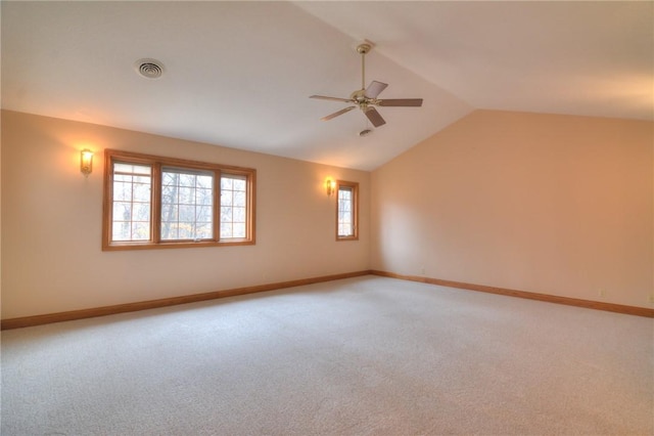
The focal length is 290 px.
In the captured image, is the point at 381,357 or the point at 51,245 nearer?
the point at 381,357

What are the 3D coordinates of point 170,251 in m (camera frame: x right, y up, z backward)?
(-2.44, -0.52, -4.50)

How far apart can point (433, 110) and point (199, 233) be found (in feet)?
15.2

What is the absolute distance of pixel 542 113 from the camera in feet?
15.8

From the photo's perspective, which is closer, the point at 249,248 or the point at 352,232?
the point at 249,248

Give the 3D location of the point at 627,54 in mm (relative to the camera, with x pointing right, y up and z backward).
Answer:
(2594, 1405, -2488)

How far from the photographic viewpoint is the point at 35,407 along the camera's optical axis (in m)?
1.96

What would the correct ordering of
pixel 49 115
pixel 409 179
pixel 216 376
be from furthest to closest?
pixel 409 179 > pixel 49 115 > pixel 216 376

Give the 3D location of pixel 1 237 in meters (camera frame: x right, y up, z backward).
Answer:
(-3.79, -0.23, -3.36)

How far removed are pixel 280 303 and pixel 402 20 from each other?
4026 millimetres

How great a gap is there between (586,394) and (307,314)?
2923 mm

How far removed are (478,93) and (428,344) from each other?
12.3ft

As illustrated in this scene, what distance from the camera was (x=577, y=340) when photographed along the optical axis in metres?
3.18

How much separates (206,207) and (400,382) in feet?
13.4

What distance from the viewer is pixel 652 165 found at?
4.04 m

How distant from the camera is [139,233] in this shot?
170 inches

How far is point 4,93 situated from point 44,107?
34 cm

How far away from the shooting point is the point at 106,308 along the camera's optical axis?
395 centimetres

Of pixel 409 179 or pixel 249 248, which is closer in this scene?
pixel 249 248

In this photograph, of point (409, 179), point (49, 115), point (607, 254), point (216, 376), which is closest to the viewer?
point (216, 376)

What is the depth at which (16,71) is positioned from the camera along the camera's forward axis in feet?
9.66

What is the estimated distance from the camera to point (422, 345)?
3010 mm

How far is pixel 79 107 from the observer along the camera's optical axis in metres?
3.57
